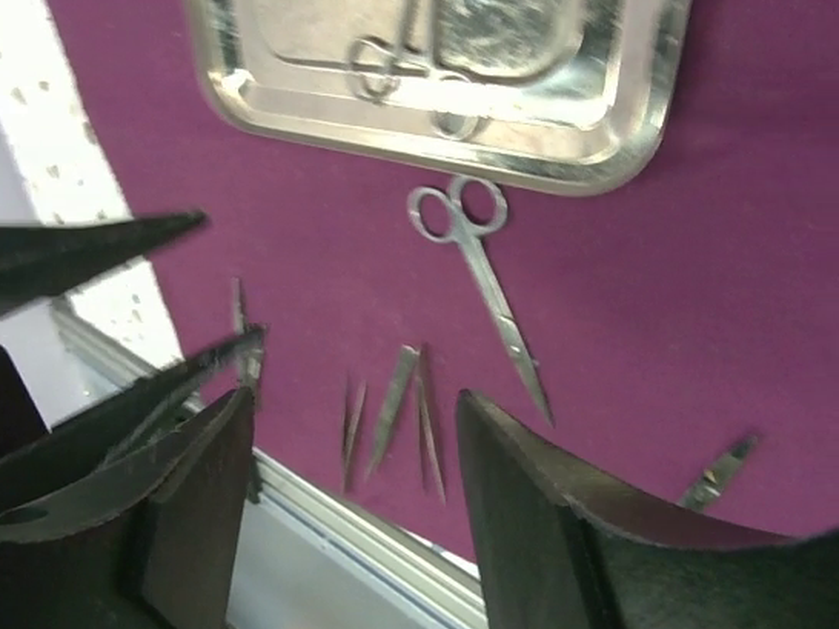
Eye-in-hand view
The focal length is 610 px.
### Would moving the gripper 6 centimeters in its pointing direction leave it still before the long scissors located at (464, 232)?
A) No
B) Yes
B) Yes

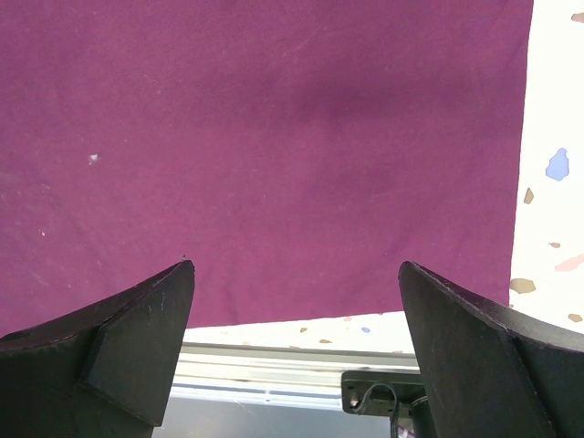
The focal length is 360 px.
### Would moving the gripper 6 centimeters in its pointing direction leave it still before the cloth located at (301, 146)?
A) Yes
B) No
A) Yes

